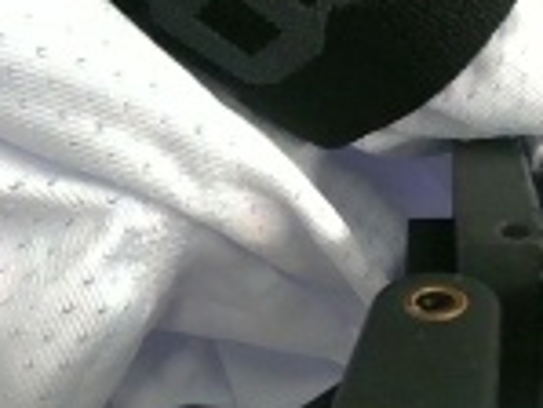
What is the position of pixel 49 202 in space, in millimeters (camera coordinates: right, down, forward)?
(-21, 0, 86)

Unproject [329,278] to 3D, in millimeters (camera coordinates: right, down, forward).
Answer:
(7, 9, 100)

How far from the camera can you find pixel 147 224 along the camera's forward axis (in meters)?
0.09

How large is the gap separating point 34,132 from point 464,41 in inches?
1.78

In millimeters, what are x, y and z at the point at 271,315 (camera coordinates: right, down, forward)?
(0, 14, 105)

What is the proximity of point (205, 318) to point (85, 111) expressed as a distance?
3.5 centimetres

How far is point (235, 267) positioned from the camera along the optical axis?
99 millimetres

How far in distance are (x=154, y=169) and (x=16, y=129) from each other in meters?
0.01

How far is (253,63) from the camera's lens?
0.314 feet

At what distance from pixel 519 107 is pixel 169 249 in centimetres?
5.0

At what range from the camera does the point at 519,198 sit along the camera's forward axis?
0.289ft

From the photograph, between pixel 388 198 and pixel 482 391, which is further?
pixel 388 198

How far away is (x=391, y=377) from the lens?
2.49 inches

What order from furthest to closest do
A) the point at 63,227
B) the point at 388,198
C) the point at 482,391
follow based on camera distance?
the point at 388,198 > the point at 63,227 > the point at 482,391

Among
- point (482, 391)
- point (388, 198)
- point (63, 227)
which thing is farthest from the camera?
point (388, 198)

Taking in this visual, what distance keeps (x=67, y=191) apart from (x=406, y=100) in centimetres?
3.7

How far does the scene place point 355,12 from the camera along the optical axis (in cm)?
10.0

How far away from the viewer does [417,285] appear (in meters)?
0.08

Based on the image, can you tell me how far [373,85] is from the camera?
0.09 meters

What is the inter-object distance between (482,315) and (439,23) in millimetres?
36

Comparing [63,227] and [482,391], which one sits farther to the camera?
[63,227]

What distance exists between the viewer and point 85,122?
81mm
